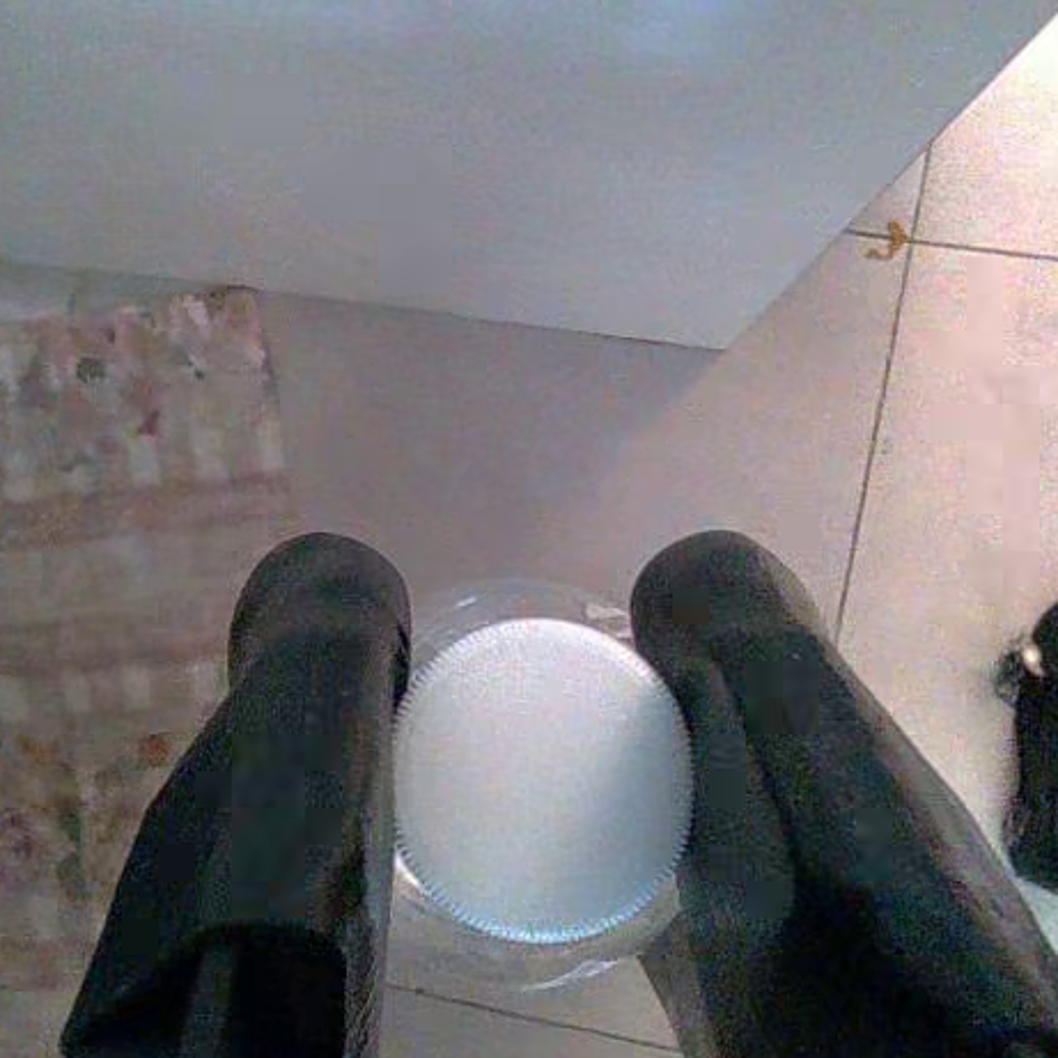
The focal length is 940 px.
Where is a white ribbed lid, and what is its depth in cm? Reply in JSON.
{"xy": [540, 740], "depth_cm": 8.2}
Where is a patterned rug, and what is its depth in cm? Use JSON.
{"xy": [56, 494], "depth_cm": 68.4}
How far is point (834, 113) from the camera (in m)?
0.234
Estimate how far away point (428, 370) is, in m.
0.644
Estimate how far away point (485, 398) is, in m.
0.640
